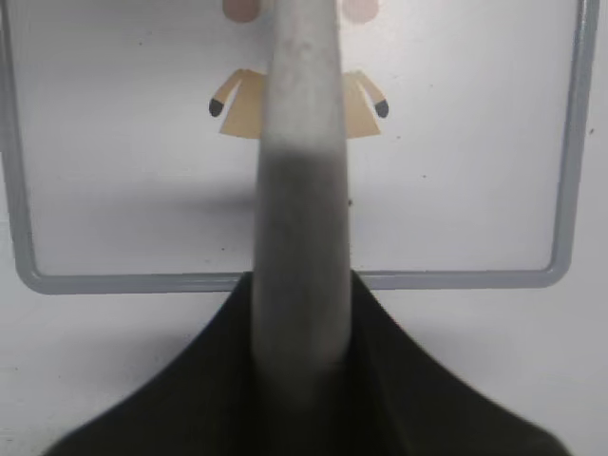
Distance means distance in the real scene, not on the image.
distance from the point at <394, 90> to the point at <255, 372> is roughly 0.129 m
distance from the point at <85, 273> to the point at <173, 74> is roughly 0.088 m
distance from the point at <370, 391> to the point at <28, 77> is roughly 0.175 m
From the camera, the point at <85, 273> is more distant than the point at <255, 372> by 0.108 m.
The depth of the point at <173, 74> is 0.177 m.
Comparing the point at <370, 391> and the point at <394, 90>, the smaller distance from the camera belongs to the point at <370, 391>.
From the viewpoint of this photo, the point at <28, 77> is 0.178 m away.
